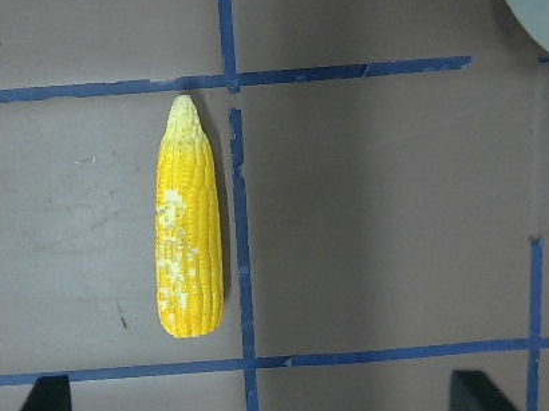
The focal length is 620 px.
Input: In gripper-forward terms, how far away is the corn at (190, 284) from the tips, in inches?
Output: 12.1
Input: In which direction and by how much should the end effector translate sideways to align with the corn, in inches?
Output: left 1.0
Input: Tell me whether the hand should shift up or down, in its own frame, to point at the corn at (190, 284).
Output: down
